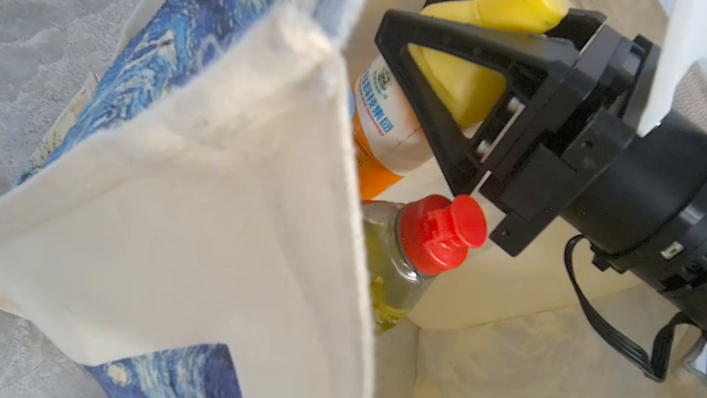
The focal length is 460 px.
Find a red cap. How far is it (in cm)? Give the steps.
Location: (441, 227)
Edges: (402, 246), (484, 216)
Apparent span = √((484 − 402)² + (246 − 216)²) = 87 px
Real span ≈ 3.4 cm
Depth = focal length × real span ÷ apparent span = 460 × 3.4 ÷ 87 = 18.0 cm
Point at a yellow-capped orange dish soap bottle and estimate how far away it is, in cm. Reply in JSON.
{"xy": [524, 3], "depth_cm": 17.8}
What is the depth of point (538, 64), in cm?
16.2
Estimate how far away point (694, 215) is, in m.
0.172
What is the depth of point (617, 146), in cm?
15.2
